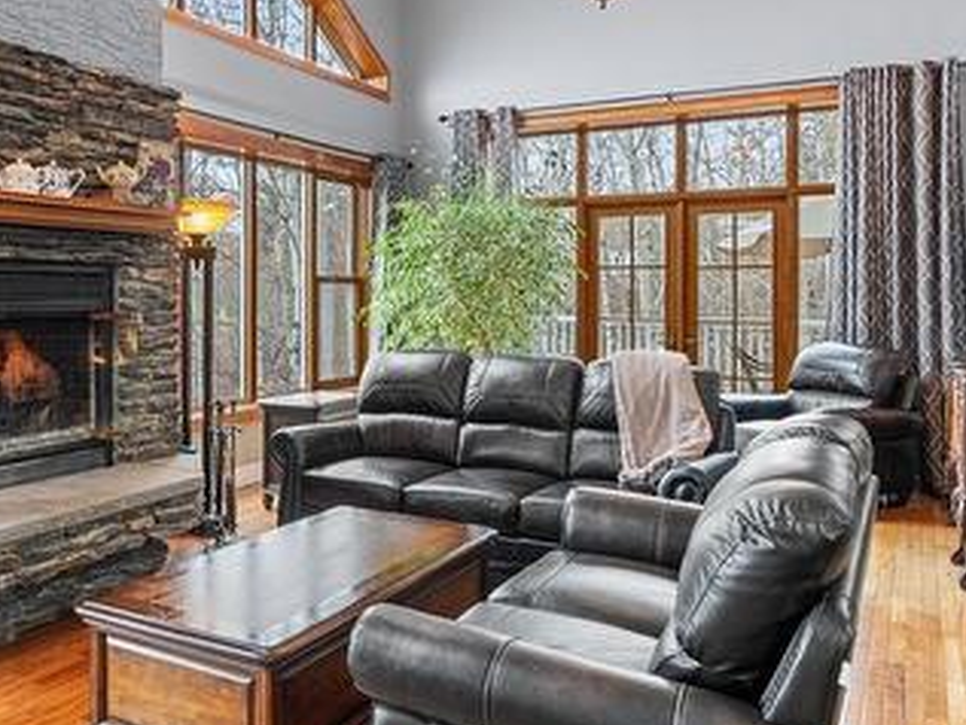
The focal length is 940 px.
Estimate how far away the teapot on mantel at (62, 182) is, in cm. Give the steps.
Edge pixels: (39, 179), (85, 179)
Real size ≈ 19.9 cm
Size in the image = 85 - 39 = 46 px
Depth = focal length × real size / size in the image = 940 × 19.9 / 46 = 406.7 cm
